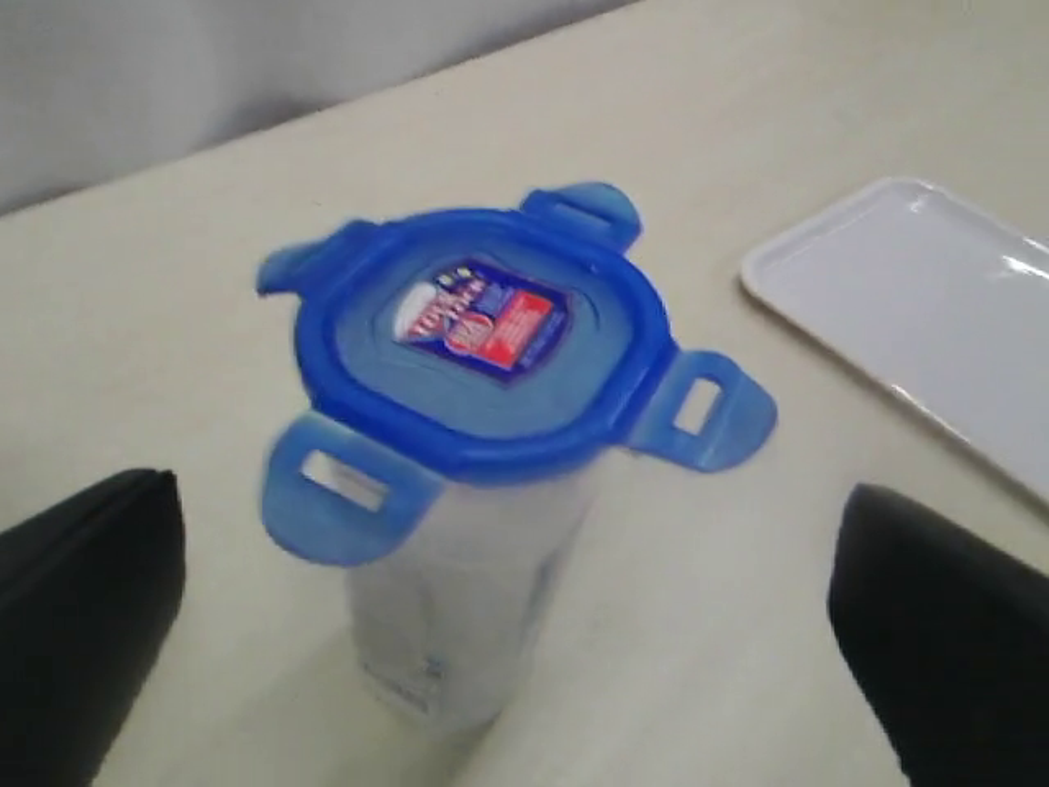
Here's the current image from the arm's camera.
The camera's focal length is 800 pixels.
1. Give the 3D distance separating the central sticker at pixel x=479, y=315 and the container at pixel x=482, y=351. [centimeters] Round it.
1 centimeter
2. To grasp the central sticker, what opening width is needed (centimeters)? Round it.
4 centimeters
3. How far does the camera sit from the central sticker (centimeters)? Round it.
18 centimeters
